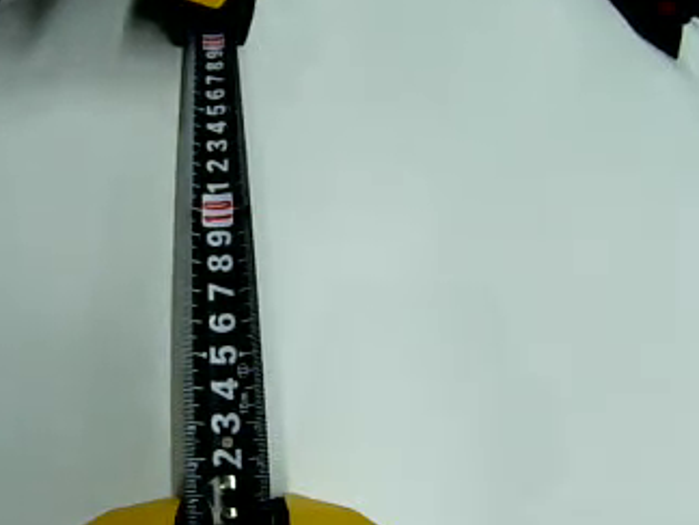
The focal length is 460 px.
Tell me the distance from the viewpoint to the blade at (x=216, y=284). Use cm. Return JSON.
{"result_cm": 12.9}
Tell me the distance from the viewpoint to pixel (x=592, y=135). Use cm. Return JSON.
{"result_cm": 25.1}
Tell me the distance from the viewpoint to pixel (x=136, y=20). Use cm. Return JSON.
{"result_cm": 20.6}
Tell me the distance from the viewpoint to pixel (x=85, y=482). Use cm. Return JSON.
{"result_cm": 11.1}
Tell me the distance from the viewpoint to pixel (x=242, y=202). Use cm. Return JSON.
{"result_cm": 14.8}
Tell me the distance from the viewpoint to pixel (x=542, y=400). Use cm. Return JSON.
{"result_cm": 16.4}
